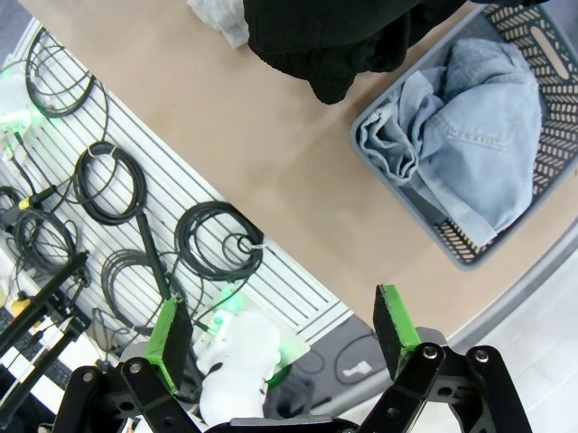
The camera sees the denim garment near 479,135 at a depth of 29 centimetres.
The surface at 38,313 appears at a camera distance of 65 centimetres.
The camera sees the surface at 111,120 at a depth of 58 centimetres.
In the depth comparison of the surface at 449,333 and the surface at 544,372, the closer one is the surface at 449,333.
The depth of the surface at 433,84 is 37 centimetres.
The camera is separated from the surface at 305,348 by 71 centimetres.
